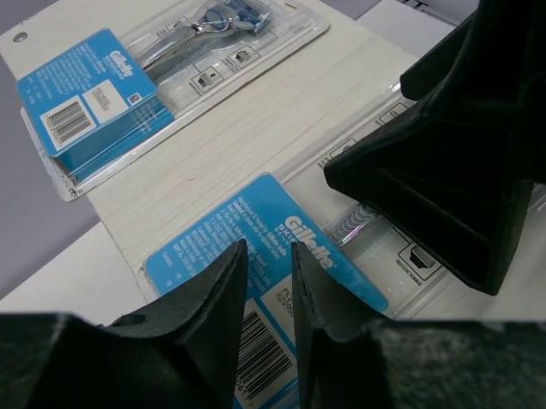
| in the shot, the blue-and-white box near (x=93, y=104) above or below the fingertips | above |
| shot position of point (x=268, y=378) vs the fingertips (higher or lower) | lower |
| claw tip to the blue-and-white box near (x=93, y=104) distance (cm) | 14.5 |
